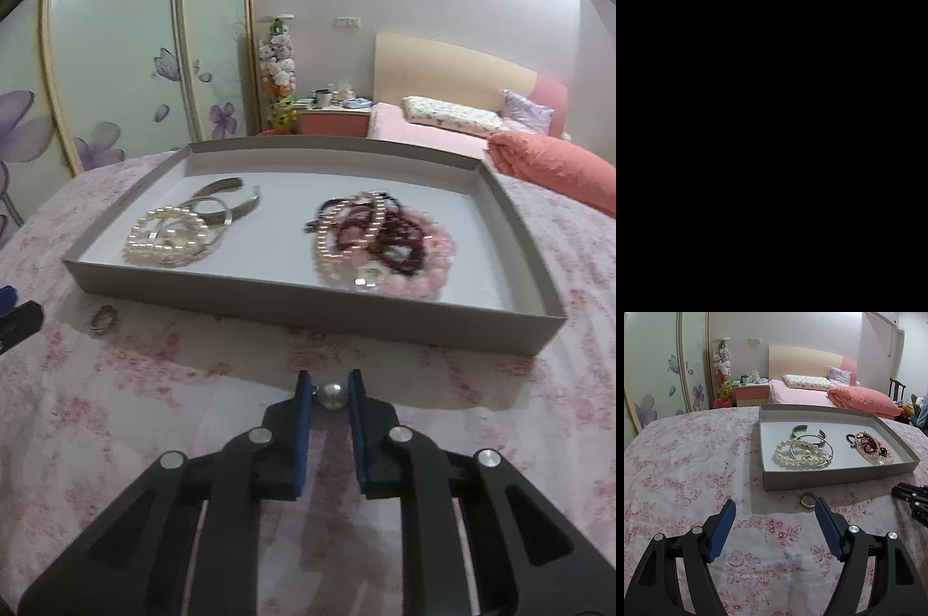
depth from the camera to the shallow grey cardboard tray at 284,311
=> Looks like 14.1 centimeters.
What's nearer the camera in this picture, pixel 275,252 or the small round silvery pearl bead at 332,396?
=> The small round silvery pearl bead at 332,396 is in front.
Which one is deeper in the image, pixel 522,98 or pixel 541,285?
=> Pixel 522,98 is the farther one.
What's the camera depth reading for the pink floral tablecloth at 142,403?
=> 12.8 centimeters or so.
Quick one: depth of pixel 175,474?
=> Around 6.1 centimeters.
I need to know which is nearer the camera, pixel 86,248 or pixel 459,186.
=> Pixel 86,248, it seems.
